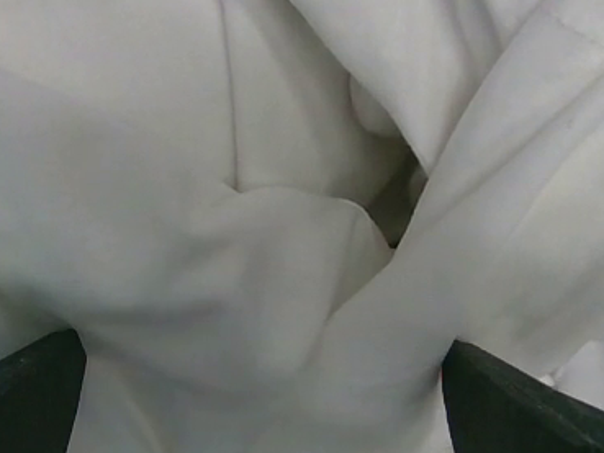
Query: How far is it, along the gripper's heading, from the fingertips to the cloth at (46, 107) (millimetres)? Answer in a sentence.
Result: The approach-axis offset between the TCP and the cloth at (46, 107) is 21mm.
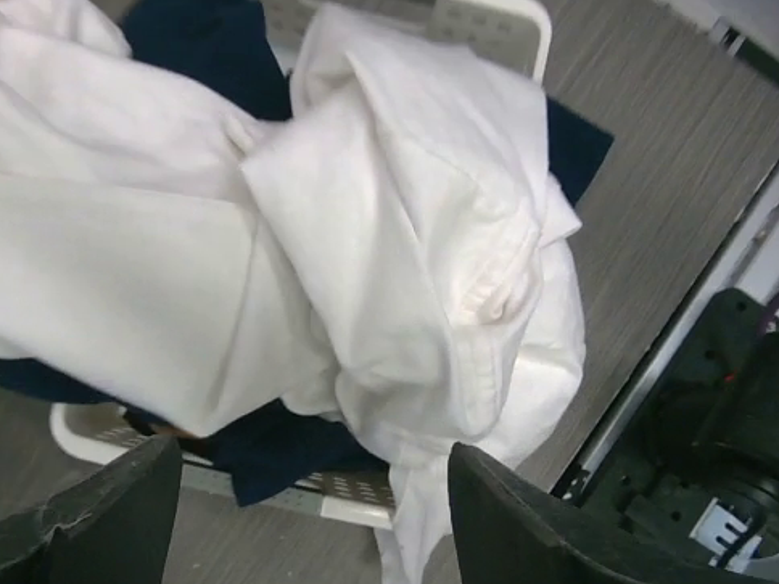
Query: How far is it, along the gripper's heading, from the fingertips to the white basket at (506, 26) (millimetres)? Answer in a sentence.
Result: The approach-axis offset between the TCP and the white basket at (506, 26) is 290mm.
